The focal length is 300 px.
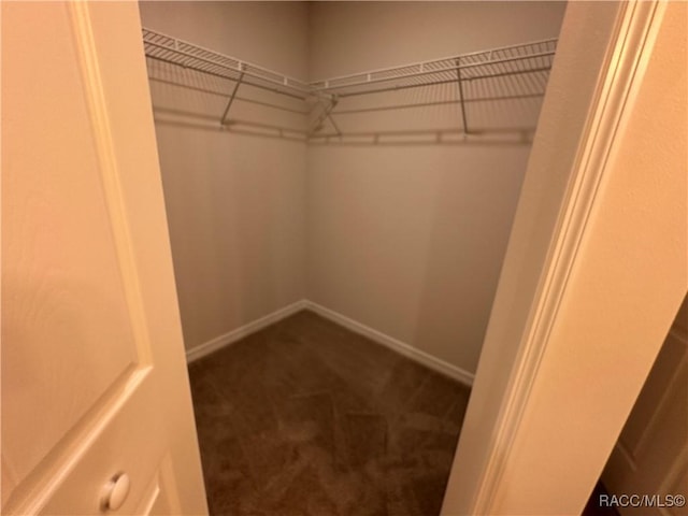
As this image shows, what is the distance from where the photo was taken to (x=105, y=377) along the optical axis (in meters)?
0.40

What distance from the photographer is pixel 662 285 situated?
0.55m

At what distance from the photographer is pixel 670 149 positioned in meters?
0.48

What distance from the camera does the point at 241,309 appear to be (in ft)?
7.38

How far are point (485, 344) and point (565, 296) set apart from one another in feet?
0.84

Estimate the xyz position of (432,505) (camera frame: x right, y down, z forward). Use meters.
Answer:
(0.36, 1.01, 1.23)

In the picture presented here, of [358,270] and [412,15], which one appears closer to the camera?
[412,15]

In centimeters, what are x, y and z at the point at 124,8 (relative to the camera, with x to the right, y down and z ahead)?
(-29, -33, 40)

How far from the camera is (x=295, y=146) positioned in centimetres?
229

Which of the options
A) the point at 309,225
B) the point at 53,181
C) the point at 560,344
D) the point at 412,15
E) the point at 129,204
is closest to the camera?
the point at 53,181

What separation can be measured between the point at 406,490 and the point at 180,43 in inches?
90.8

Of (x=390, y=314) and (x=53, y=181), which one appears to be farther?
(x=390, y=314)

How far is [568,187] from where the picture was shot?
522 mm

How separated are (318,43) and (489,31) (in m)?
1.16

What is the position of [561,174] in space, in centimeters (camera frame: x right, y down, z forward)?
(39, -15, 55)

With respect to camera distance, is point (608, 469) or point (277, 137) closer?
point (608, 469)

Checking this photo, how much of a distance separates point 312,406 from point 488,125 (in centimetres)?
178

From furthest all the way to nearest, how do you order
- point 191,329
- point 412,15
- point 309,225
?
point 309,225, point 191,329, point 412,15

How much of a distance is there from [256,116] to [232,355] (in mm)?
1617

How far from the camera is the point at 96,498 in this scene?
38 cm

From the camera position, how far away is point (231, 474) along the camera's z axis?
131 cm

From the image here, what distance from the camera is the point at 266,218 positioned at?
2238 mm

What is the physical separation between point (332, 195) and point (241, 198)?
2.18ft
